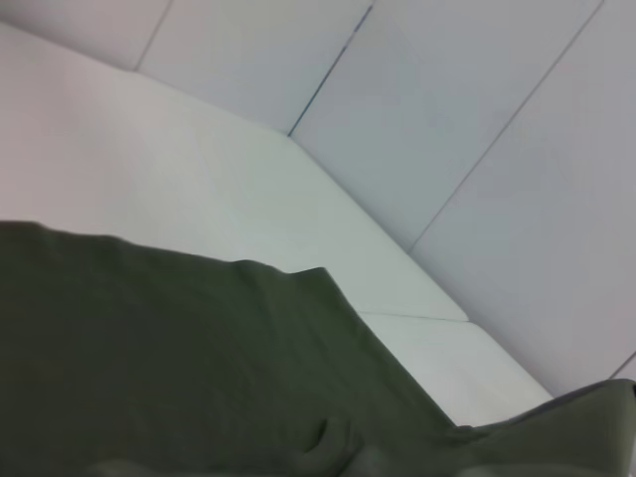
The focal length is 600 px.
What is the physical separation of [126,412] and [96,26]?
2.435 feet

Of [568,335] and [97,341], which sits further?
[568,335]

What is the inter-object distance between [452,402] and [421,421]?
11.6 centimetres

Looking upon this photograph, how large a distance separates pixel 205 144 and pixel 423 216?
1.421 feet

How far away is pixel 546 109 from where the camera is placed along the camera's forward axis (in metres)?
1.01

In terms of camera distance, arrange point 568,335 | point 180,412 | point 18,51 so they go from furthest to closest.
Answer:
point 568,335
point 18,51
point 180,412

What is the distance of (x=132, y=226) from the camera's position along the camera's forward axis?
23.30 inches

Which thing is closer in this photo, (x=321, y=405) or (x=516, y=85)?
(x=321, y=405)

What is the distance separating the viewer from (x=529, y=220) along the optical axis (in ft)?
3.32

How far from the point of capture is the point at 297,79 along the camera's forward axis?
48.76 inches

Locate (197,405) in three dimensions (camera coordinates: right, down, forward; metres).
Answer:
(-0.080, 0.115, 0.427)

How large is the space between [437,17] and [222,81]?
422 millimetres

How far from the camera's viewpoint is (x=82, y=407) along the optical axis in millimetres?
367

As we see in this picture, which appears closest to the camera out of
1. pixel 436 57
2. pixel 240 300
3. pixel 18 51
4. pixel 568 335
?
pixel 240 300

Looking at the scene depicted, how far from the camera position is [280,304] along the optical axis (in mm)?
613

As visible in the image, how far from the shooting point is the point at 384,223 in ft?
3.86

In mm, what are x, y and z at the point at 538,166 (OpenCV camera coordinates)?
(375, -127, 1012)

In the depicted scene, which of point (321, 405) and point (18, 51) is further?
point (18, 51)

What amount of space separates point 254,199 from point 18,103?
32.3 cm

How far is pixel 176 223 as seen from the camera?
2.143ft

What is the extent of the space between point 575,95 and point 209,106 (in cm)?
63.1

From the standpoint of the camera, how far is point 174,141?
0.86 meters

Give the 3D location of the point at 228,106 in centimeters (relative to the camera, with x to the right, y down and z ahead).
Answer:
(-16.2, -26.5, 117.7)
